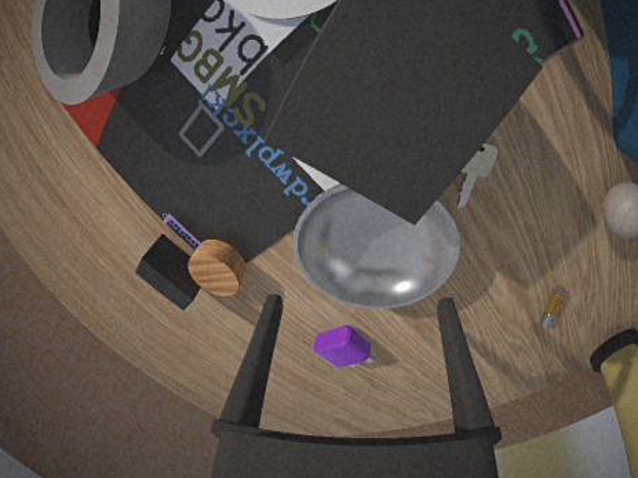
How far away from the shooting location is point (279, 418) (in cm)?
54.7

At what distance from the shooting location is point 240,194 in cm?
21.6

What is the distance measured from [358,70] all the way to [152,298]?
14.50 inches

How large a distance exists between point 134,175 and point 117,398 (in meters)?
0.570

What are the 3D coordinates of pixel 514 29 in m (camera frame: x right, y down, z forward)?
(0.106, -0.115, 0.110)

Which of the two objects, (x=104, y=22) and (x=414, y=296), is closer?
(x=104, y=22)

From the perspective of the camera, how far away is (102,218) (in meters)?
0.272

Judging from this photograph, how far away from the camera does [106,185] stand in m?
0.242

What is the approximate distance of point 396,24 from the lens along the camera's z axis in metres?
0.073

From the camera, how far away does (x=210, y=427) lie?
635 millimetres

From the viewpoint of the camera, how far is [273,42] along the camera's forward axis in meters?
0.145

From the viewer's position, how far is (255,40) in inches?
5.75

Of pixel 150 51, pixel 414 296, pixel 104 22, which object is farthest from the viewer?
pixel 414 296

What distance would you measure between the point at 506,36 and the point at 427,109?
38mm

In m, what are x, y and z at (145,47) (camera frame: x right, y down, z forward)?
(-0.114, -0.115, 0.140)

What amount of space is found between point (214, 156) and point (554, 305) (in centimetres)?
32.0
